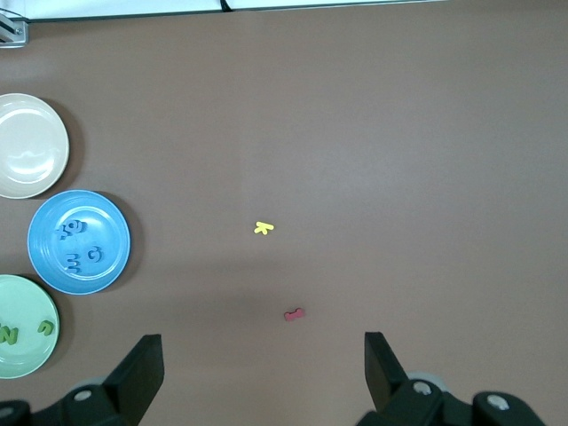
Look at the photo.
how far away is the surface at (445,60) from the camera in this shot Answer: About 631 millimetres from the camera.
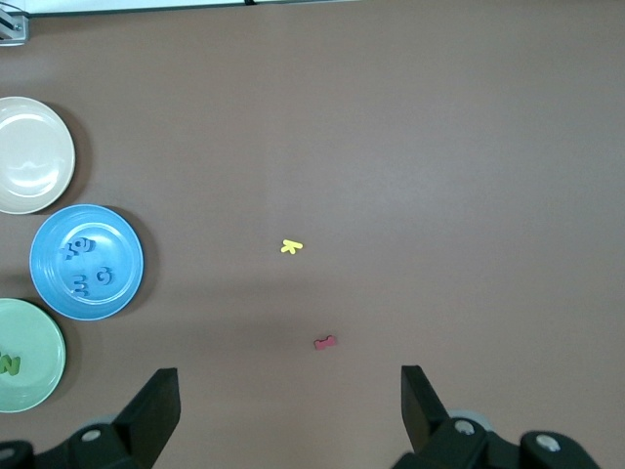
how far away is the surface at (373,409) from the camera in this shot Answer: About 649 millimetres from the camera.
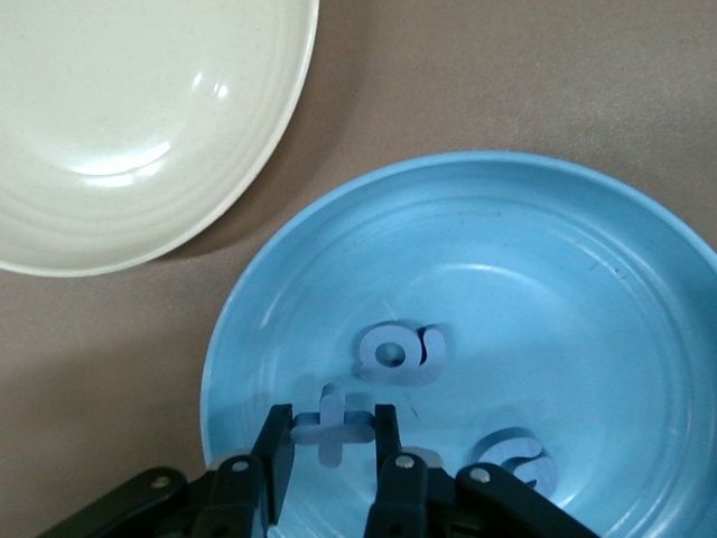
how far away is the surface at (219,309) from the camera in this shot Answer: About 186 millimetres from the camera.
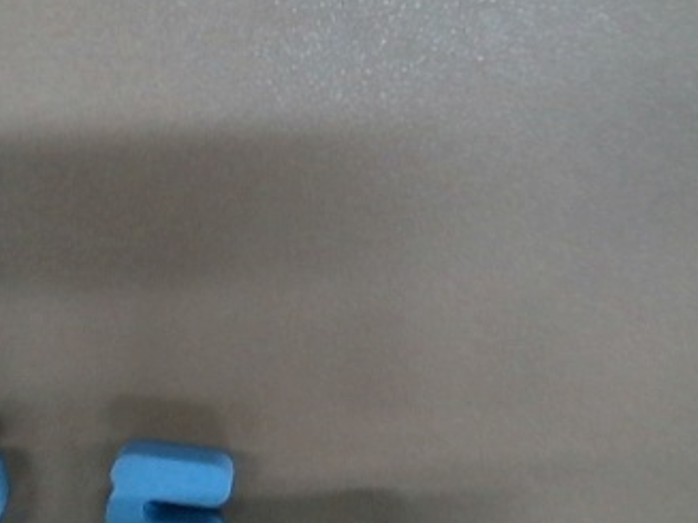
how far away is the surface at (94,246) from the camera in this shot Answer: About 156 millimetres from the camera.
